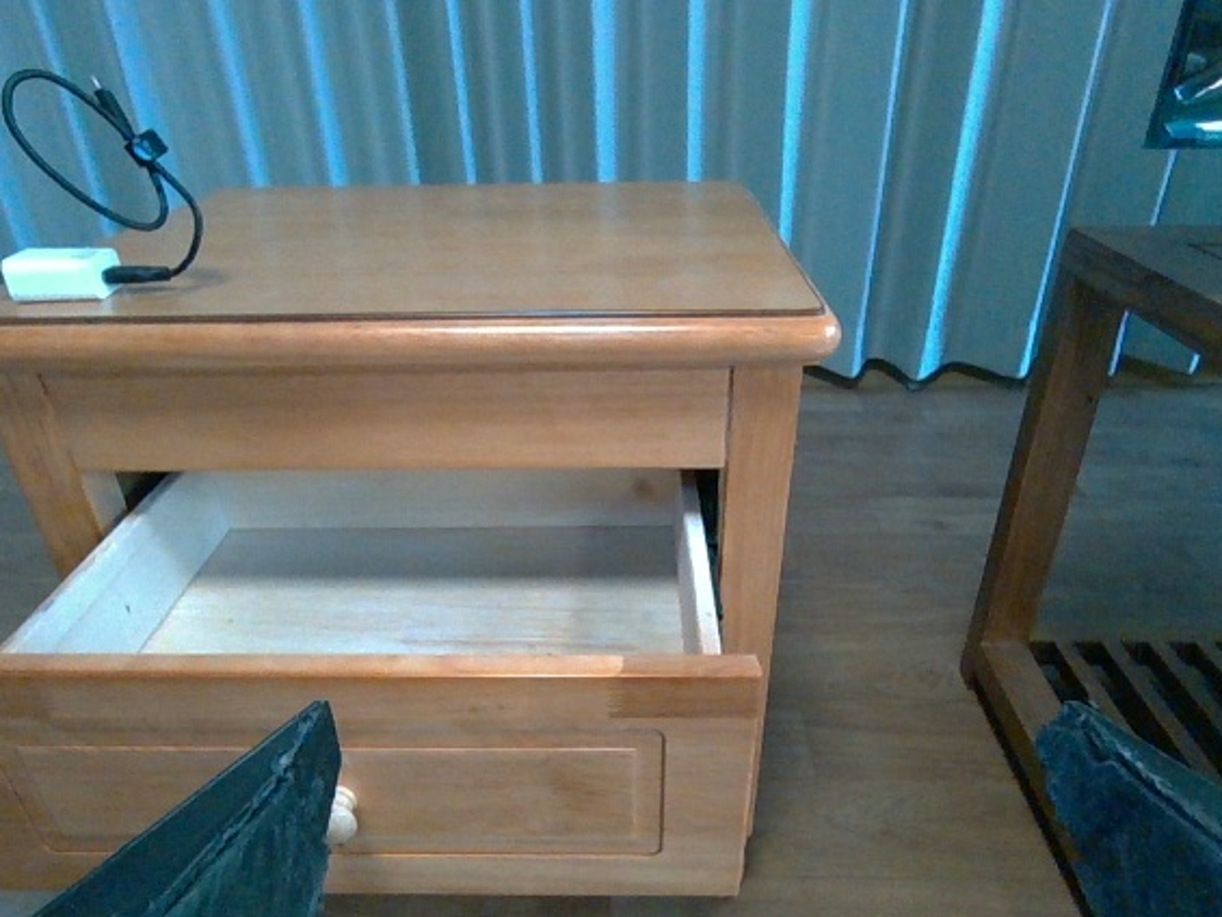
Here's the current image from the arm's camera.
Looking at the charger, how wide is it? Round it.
3 cm.
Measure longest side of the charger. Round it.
5 cm.
